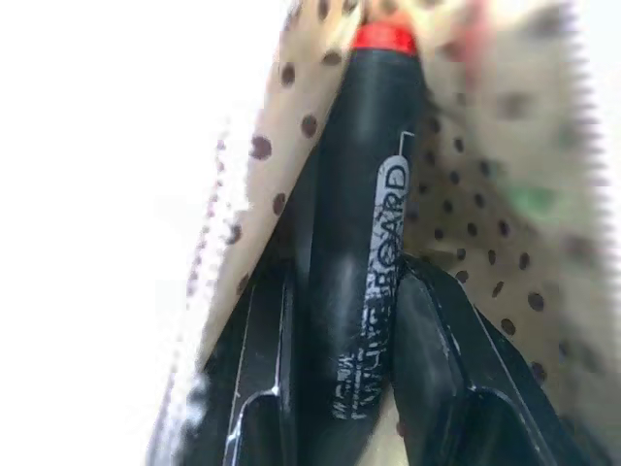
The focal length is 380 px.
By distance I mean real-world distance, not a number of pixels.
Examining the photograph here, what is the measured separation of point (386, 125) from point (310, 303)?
39mm

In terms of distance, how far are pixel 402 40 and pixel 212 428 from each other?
0.235ft

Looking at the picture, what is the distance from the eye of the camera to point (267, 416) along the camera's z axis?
0.182 ft

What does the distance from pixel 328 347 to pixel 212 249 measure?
3.4 centimetres

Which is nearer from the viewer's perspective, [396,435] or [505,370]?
[505,370]

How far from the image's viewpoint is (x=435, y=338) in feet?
0.213

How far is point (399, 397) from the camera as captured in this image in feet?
0.248

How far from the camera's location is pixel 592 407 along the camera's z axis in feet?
0.203

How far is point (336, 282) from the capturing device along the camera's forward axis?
0.255 ft

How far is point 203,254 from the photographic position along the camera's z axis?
6.1 cm

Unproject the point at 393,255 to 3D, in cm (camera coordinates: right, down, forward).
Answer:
(1.8, 0.5, 7.7)

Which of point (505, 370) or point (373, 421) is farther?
point (373, 421)

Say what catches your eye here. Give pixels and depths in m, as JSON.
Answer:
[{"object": "dark marker", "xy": [354, 223], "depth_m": 0.075}]

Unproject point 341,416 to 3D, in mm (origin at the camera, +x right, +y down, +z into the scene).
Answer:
(7, 38, 79)

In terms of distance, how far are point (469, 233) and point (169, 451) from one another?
0.072m

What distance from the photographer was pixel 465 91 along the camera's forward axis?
0.076 meters

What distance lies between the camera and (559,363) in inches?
2.58
